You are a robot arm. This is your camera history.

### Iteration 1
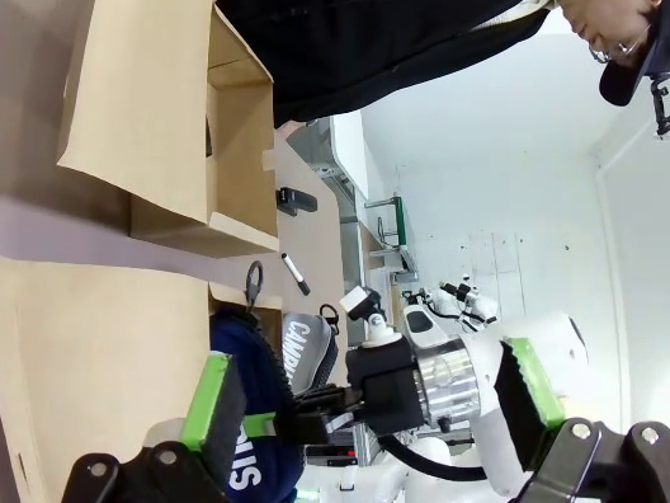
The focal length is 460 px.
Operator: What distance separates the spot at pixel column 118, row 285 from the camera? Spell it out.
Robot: twenty-nine centimetres
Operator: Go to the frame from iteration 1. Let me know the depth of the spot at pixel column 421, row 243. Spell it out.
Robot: three hundred seventy centimetres
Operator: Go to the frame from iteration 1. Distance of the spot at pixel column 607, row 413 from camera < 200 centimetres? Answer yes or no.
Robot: no

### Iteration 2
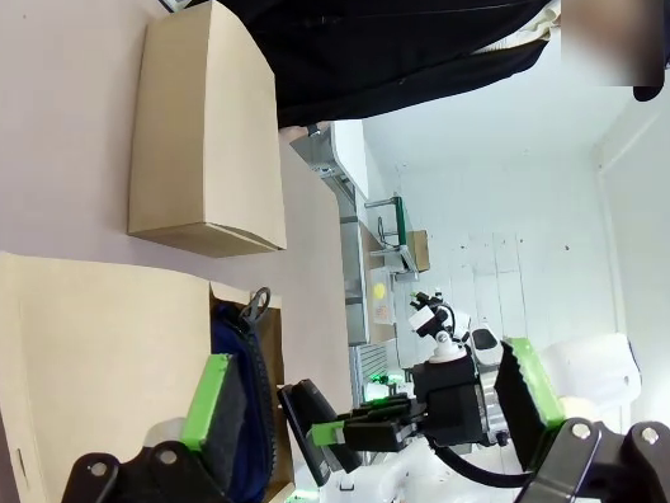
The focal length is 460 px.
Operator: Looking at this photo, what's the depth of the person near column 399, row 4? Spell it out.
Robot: sixty-six centimetres
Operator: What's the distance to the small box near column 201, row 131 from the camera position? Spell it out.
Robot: thirty-nine centimetres
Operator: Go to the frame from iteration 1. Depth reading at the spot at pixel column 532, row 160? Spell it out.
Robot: three hundred sixty-seven centimetres
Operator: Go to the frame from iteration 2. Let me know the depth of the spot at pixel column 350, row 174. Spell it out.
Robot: one hundred sixty-one centimetres

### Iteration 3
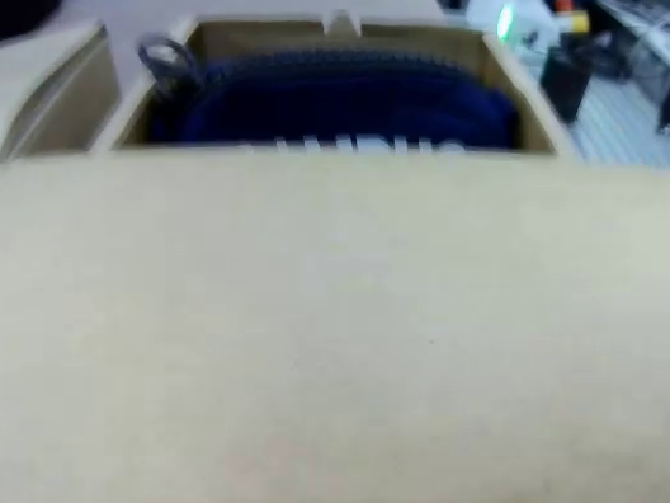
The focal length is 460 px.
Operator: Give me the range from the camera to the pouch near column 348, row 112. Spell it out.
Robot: twenty-six centimetres
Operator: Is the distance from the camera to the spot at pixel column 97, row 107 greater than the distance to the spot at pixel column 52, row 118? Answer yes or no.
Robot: yes
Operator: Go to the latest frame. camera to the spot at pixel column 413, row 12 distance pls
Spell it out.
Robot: fifty-five centimetres
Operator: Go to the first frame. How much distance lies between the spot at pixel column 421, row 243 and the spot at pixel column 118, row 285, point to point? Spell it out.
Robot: three hundred fifty-one centimetres
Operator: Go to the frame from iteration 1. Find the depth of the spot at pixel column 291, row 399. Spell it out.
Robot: forty-three centimetres
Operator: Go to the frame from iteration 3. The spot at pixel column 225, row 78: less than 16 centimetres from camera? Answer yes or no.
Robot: no
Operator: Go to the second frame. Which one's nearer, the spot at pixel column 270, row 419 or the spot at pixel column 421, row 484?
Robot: the spot at pixel column 270, row 419
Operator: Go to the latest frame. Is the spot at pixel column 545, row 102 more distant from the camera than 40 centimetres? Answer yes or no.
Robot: no
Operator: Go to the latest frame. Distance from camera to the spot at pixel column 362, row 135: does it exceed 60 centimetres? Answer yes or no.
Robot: no
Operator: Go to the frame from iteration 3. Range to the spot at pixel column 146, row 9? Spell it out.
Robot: fifty-four centimetres
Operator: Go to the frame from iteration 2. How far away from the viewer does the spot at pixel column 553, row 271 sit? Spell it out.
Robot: three hundred forty-seven centimetres
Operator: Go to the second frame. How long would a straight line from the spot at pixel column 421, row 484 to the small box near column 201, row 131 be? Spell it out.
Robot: eighty-six centimetres
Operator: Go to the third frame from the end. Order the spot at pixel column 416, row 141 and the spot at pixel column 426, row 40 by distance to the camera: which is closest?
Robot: the spot at pixel column 426, row 40
